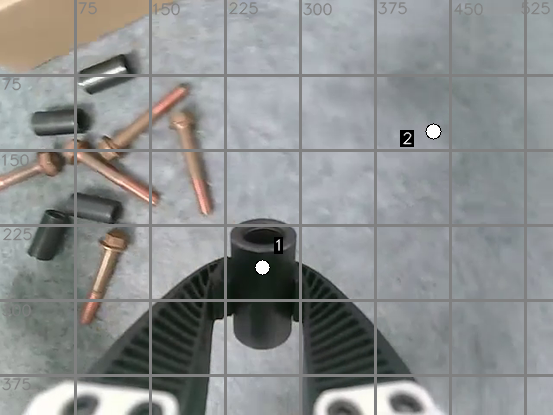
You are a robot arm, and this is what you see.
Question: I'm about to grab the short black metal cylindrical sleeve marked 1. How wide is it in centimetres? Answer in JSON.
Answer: {"estimate_cm": 1.9}

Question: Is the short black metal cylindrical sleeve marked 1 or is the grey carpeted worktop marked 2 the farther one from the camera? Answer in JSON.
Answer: {"estimate": "grey carpeted worktop"}

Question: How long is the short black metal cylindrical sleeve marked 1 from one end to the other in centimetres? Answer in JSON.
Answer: {"estimate_cm": 4.4}

